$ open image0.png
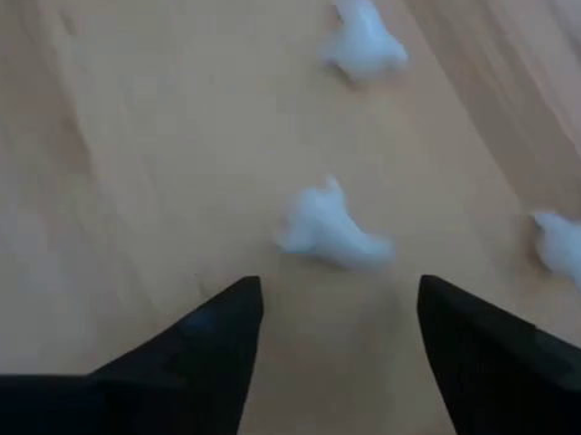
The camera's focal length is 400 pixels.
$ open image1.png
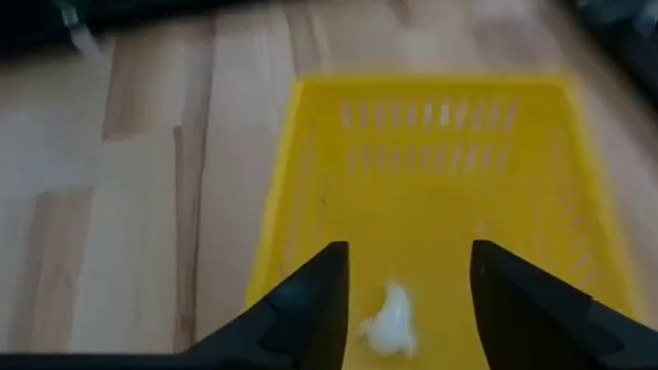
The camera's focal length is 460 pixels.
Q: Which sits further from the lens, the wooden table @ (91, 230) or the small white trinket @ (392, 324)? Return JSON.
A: {"result": "wooden table"}
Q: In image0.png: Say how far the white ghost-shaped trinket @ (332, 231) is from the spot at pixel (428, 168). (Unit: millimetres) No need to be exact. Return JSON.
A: {"result_mm": 37}
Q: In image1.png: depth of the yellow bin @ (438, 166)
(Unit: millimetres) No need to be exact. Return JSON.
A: {"result_mm": 213}
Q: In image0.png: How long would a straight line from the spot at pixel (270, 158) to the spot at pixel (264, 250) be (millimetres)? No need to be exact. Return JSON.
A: {"result_mm": 27}
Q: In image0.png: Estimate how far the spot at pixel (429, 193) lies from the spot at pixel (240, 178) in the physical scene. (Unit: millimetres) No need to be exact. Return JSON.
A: {"result_mm": 57}
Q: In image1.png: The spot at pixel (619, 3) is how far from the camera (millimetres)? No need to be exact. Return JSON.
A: {"result_mm": 244}
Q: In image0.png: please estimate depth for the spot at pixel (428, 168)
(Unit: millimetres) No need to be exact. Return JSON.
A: {"result_mm": 123}
